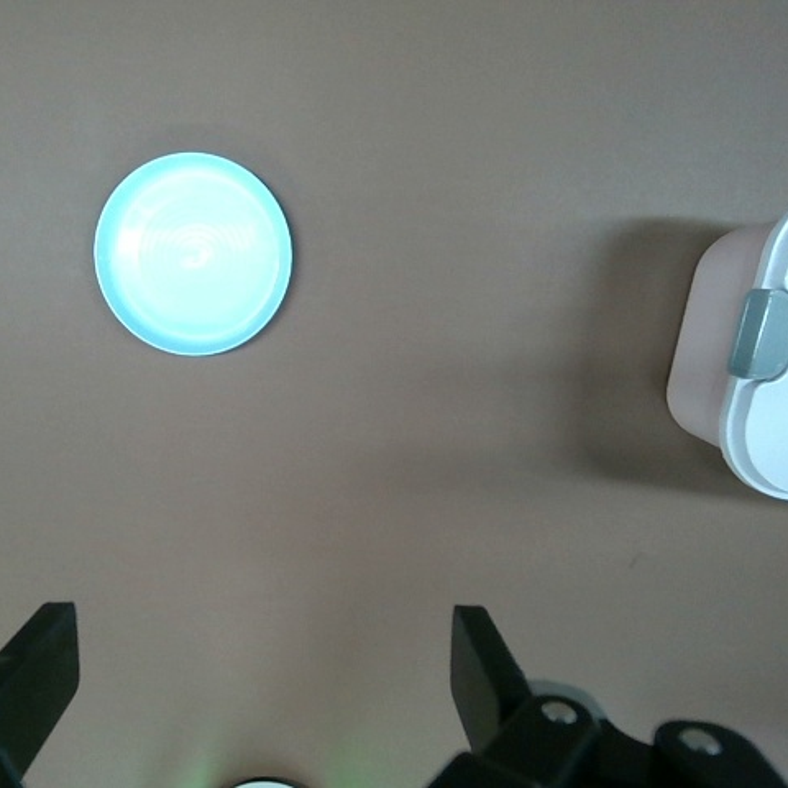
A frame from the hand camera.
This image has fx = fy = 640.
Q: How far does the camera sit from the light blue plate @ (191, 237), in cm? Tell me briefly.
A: I'd estimate 59.8 centimetres.
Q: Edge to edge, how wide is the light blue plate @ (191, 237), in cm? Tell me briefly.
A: Around 18.4 centimetres, I'd say.
